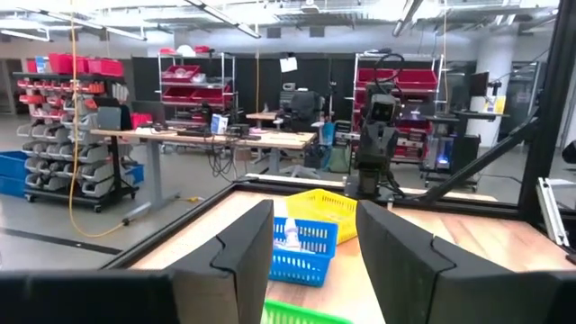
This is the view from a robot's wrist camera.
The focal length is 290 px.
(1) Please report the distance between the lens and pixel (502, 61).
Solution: 4292 millimeters
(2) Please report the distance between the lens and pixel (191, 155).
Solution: 5028 millimeters
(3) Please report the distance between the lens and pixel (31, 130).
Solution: 2765 millimeters
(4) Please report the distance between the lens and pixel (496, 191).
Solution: 3510 millimeters
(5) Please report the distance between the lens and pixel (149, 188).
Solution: 2895 millimeters
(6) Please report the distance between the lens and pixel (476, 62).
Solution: 4432 millimeters
